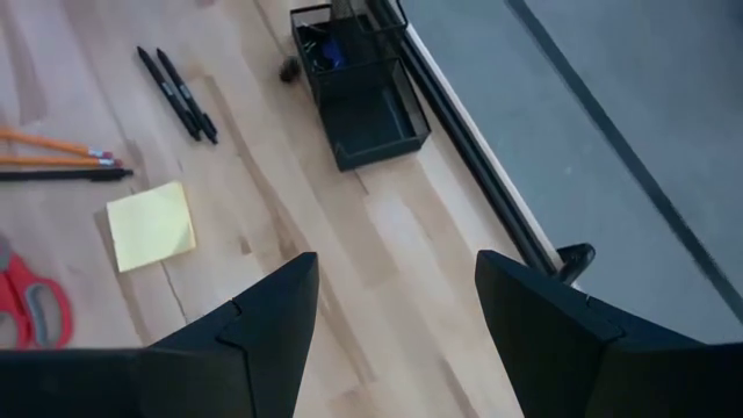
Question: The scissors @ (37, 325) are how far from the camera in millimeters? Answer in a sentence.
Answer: The scissors @ (37, 325) have a depth from the camera of 358 mm.

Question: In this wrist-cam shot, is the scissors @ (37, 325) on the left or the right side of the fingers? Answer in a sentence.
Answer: From the hand's current position, the scissors @ (37, 325) are to the left.

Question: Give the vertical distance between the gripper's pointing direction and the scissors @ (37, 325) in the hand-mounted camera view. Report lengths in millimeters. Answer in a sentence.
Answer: According to the wrist camera, the scissors @ (37, 325) sit relative to the claw's center line at 174 mm down.

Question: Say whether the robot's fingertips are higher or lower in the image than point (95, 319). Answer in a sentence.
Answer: In the image, the robot's fingertips appear higher than point (95, 319).

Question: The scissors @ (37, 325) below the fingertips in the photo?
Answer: Yes.

